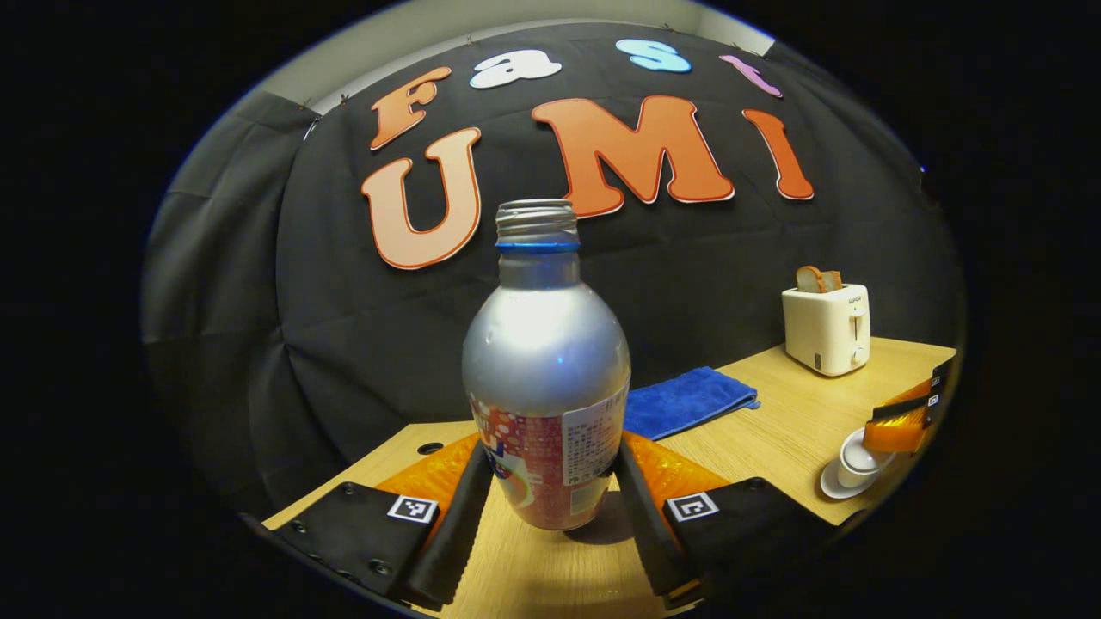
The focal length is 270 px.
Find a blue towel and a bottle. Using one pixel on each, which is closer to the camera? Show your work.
Blue towel: pixel (678, 402), depth ≈ 38.6 cm
Bottle: pixel (544, 346), depth ≈ 7.9 cm
Comparison: 7.9 < 38.6
Closer to the camera: bottle
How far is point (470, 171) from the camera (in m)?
0.43
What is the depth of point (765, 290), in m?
0.45
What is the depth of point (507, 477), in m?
0.10
